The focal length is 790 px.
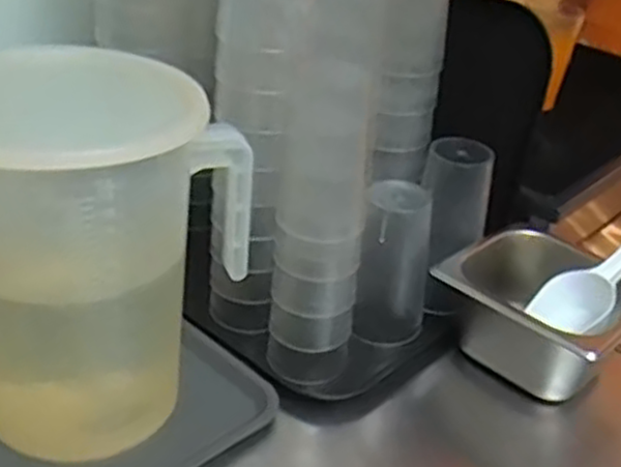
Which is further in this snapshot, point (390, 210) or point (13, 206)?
point (390, 210)

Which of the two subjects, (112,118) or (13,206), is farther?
(112,118)

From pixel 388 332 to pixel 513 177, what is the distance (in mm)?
208

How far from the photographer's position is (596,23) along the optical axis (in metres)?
1.325

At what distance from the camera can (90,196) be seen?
19.39 inches

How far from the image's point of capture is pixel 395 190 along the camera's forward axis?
0.725m

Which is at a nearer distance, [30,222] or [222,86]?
[30,222]

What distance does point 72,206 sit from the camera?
490 mm

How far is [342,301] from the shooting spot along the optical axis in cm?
69.4

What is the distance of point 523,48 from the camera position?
2.349 feet

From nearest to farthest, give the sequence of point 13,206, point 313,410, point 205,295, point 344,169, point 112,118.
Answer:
point 13,206, point 112,118, point 344,169, point 313,410, point 205,295

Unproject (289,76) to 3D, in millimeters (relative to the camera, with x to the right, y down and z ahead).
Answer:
(-16, -122, 615)

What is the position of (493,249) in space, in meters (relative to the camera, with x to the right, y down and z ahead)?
(0.183, 0.016, 0.783)

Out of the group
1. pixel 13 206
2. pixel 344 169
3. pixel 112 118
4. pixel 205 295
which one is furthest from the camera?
pixel 205 295

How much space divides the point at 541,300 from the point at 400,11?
325 millimetres

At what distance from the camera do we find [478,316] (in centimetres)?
71.9

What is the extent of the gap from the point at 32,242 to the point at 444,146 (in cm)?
41.7

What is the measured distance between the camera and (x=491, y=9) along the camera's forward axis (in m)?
0.710

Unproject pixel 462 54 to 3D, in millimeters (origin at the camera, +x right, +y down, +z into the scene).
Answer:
(143, -169, 742)

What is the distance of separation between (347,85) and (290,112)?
0.169 feet

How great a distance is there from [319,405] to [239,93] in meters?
0.281

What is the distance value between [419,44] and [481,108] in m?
0.090

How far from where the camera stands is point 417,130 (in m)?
0.773
